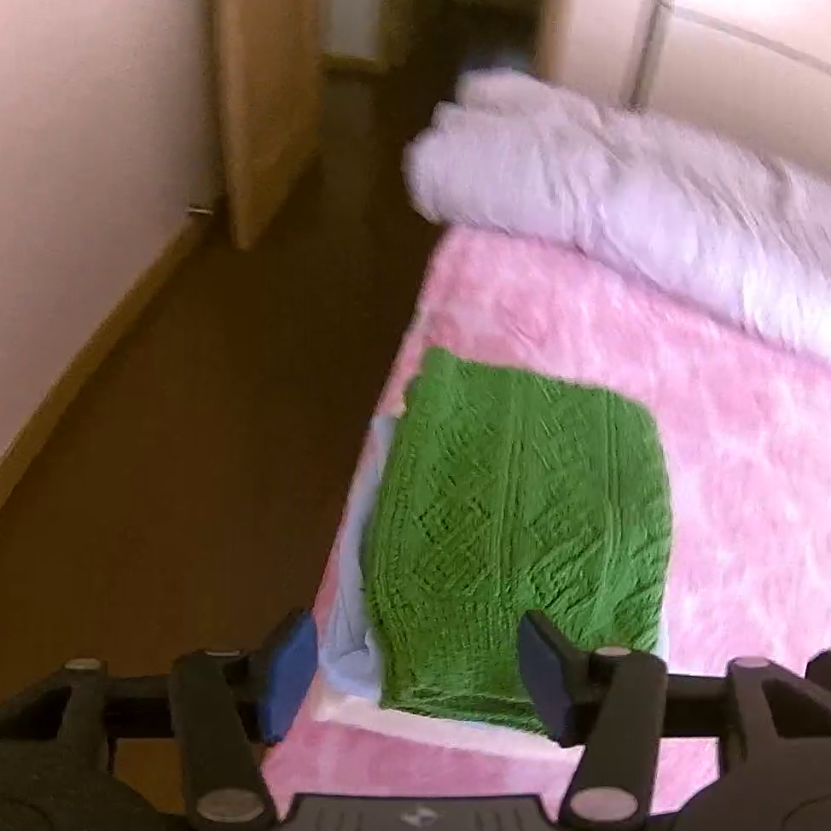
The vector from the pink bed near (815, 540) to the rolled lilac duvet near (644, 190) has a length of fifty-one centimetres.
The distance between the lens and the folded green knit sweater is forty centimetres.
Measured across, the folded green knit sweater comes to twenty-two centimetres.
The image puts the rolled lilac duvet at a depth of seventy-six centimetres.
